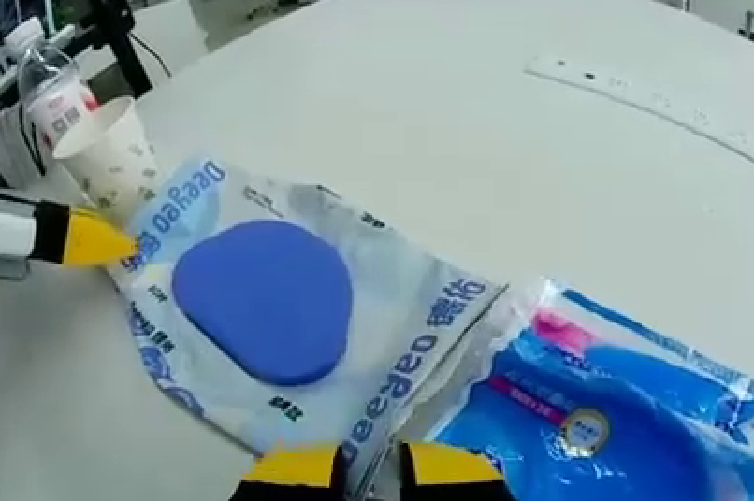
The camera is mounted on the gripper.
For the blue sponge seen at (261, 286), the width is 7 cm.
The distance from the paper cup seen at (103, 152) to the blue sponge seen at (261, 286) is 13 cm.
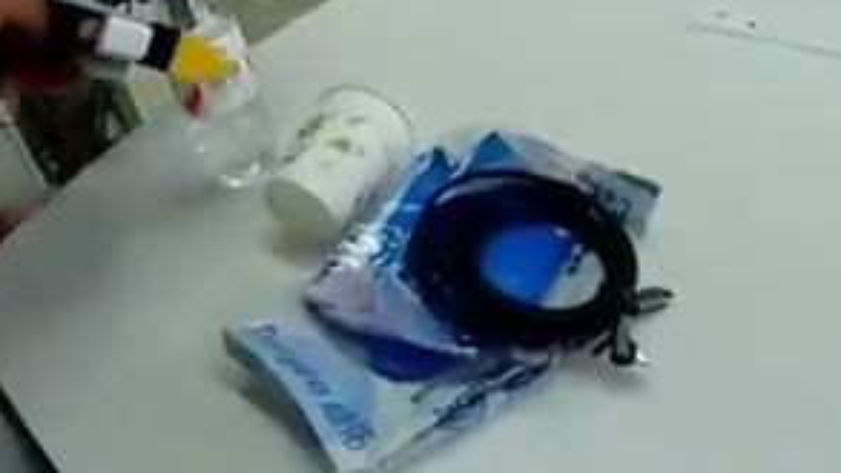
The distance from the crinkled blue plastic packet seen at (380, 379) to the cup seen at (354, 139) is 14 cm.
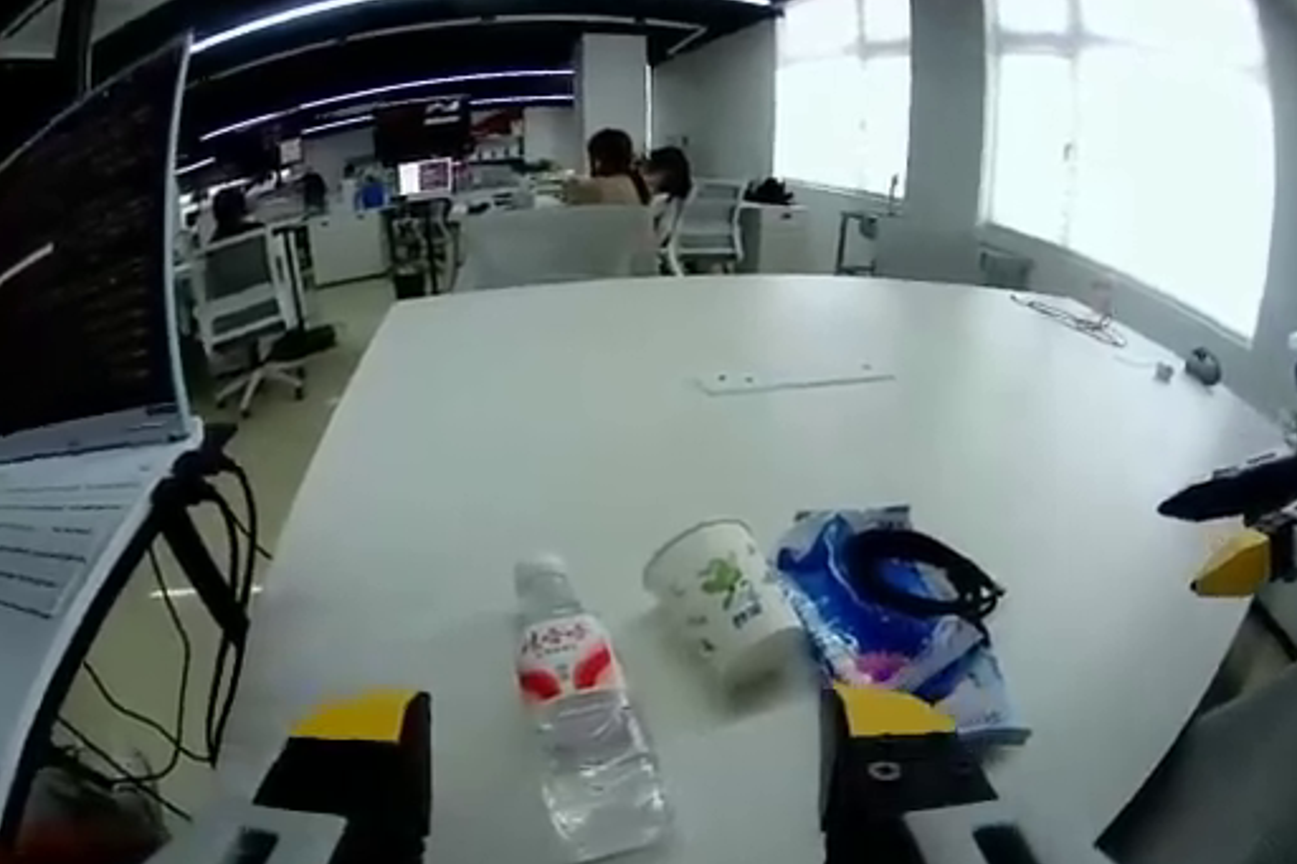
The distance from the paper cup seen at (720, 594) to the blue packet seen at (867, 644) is 10 cm.
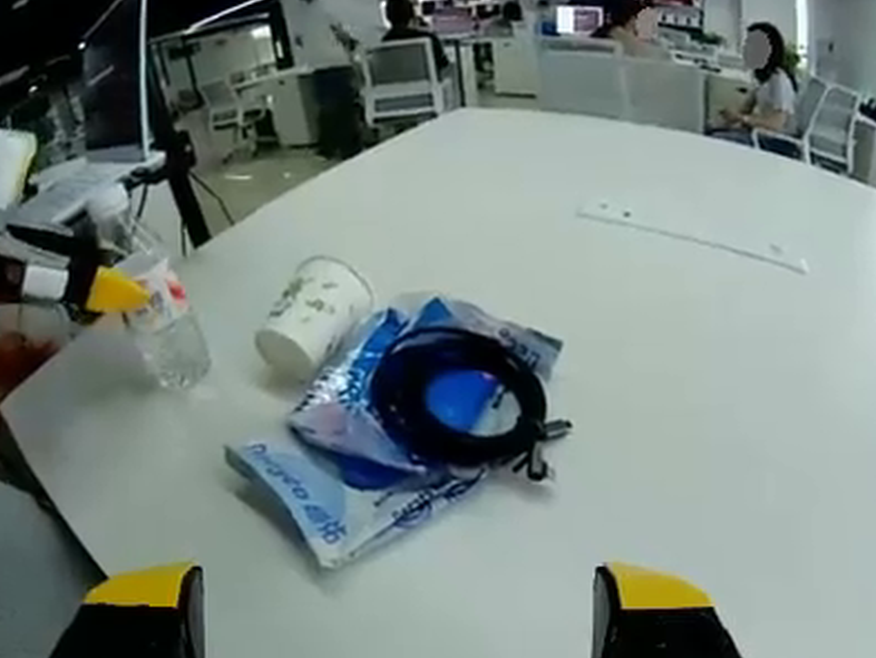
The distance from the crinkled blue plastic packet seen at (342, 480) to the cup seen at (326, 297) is 14 cm.
